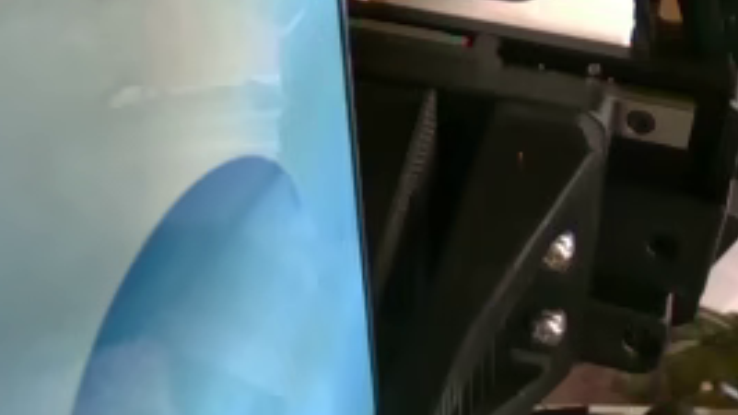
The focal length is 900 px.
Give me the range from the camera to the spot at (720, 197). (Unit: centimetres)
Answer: About 17.6 cm
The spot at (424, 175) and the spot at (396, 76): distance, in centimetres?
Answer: About 2.0 cm
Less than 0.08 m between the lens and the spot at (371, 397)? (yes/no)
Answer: No
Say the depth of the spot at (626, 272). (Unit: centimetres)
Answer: About 18.9 cm
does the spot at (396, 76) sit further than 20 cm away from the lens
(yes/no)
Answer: No
